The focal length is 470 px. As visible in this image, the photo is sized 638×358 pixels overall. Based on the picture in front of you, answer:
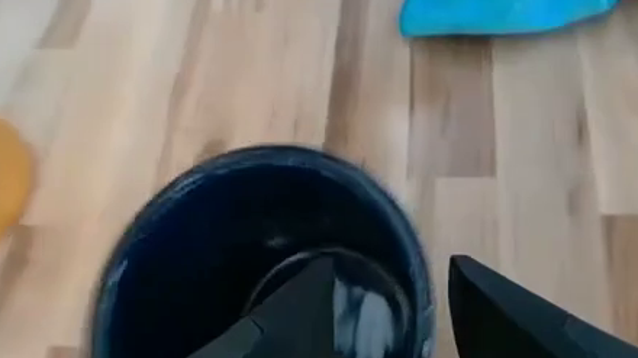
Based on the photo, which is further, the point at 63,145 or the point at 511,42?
the point at 63,145

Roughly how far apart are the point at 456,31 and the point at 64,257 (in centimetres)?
24.9

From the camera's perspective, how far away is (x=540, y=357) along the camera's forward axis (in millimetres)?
62

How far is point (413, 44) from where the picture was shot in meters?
0.270

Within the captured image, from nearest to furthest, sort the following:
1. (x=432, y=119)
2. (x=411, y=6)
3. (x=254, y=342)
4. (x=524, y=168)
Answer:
(x=254, y=342) < (x=524, y=168) < (x=432, y=119) < (x=411, y=6)

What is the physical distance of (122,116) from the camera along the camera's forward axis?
30.1 centimetres

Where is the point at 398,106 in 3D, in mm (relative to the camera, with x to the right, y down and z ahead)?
(43, -39, 256)

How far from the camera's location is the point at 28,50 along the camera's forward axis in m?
0.348

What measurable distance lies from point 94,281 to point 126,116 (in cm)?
10.2

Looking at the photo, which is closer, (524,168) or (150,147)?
(524,168)

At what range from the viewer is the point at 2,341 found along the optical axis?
0.257m

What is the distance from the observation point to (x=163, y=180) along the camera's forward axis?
0.274 meters

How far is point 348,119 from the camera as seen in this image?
26.0 centimetres

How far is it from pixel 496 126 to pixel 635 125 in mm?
66

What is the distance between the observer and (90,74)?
1.060 ft

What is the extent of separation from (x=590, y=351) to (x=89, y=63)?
1.125 feet

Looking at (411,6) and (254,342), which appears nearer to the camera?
(254,342)

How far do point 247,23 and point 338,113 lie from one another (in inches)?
3.78

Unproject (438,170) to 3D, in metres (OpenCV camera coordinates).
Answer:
(0.061, -0.004, 0.235)

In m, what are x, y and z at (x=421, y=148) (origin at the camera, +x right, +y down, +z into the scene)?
(0.053, -0.016, 0.242)

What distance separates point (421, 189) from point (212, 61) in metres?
0.157

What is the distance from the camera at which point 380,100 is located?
0.260 m

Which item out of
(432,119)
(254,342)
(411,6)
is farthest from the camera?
(411,6)
